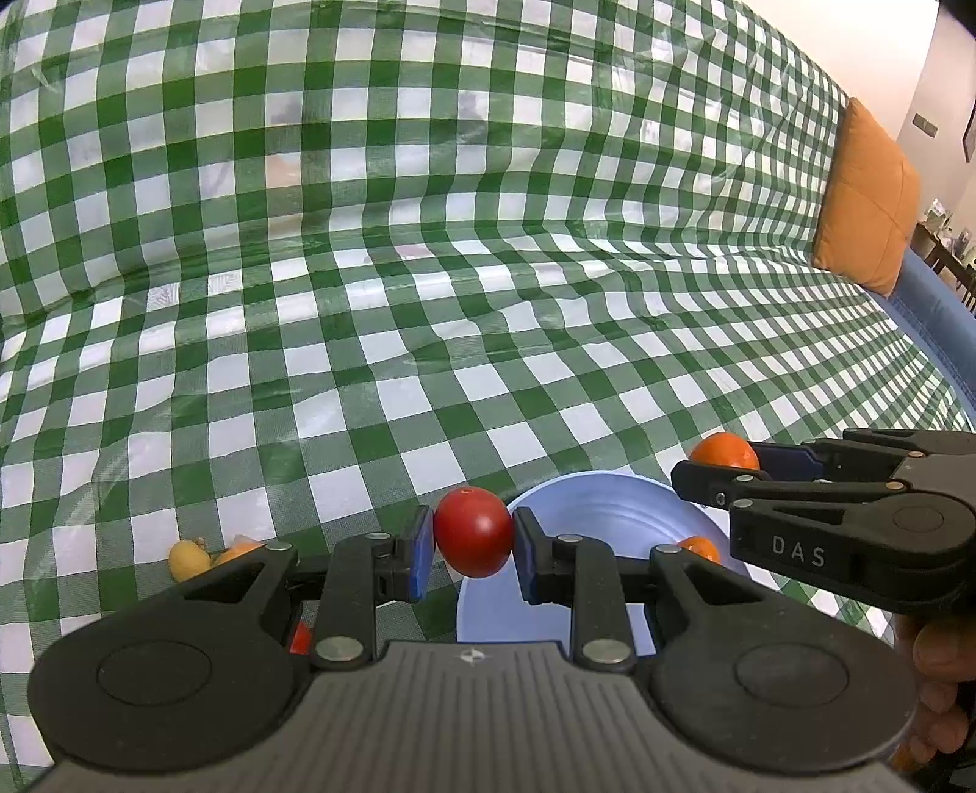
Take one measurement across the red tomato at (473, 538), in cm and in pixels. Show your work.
Physical size ≈ 3.0 cm
Edge pixels: (473, 487), (473, 577)
Size in the image = 577 − 487 = 90 px
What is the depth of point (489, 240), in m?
0.466
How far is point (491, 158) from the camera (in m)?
0.416
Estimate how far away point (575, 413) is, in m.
0.338
